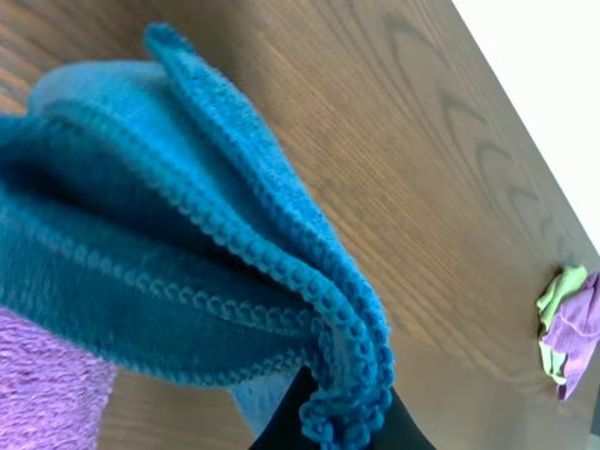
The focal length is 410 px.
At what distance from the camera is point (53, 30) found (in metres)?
0.223

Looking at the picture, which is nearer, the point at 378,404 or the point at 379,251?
the point at 378,404

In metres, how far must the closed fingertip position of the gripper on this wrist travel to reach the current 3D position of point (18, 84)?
0.219

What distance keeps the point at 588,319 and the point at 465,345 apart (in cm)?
33.1

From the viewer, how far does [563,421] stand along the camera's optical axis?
0.756 metres

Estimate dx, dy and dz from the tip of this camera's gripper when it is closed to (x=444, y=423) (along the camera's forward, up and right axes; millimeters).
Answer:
(388, -210, 171)

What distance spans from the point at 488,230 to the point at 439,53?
0.771ft

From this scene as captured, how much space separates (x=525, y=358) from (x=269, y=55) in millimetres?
604

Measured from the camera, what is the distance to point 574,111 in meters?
0.528

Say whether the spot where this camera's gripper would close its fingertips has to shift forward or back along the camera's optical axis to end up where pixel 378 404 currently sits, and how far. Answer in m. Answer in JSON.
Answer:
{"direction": "back", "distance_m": 0.030}

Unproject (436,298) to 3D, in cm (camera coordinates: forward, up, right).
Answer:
(45.5, -8.4, 15.8)

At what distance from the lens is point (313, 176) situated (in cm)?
33.5

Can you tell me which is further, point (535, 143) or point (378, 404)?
point (535, 143)

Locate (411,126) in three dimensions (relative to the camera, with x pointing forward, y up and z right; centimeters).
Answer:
(40.9, 10.1, 11.5)

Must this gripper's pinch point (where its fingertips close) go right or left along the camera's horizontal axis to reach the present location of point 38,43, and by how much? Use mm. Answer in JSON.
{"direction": "left", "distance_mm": 142}

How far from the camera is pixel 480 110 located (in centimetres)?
49.0

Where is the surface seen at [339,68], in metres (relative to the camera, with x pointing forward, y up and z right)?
(0.345, 0.134, 0.034)

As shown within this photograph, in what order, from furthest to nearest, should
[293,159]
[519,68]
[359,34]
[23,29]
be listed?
[519,68] > [359,34] > [293,159] > [23,29]

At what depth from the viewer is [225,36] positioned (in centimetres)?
28.1

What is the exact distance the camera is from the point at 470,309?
19.80 inches

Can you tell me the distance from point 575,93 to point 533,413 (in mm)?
521

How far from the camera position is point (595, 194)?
668 millimetres

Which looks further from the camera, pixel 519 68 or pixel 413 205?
pixel 519 68

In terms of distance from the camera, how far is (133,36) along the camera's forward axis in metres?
0.246

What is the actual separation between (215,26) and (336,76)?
11.1 cm

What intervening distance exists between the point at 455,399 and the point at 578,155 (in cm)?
42.2

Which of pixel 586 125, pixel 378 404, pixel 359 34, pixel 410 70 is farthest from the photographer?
pixel 586 125
